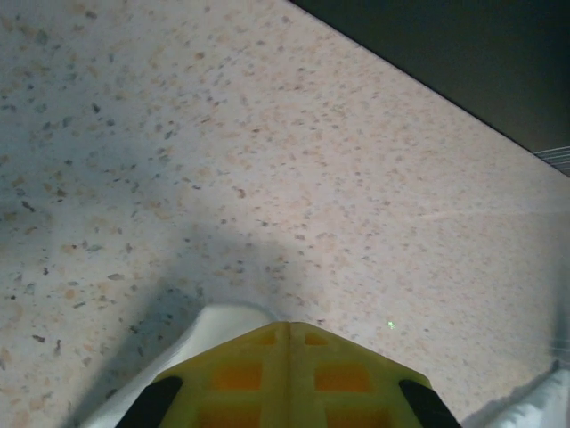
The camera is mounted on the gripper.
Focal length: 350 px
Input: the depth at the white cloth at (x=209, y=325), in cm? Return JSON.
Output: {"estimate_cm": 13.8}
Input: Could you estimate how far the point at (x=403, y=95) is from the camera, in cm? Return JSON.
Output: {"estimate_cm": 24.5}
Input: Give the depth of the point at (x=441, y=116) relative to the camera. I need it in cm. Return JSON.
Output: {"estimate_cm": 27.9}
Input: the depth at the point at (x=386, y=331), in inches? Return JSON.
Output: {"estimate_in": 8.6}
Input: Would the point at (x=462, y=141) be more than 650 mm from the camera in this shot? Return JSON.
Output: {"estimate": false}
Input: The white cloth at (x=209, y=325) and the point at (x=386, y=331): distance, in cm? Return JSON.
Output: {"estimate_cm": 12.7}
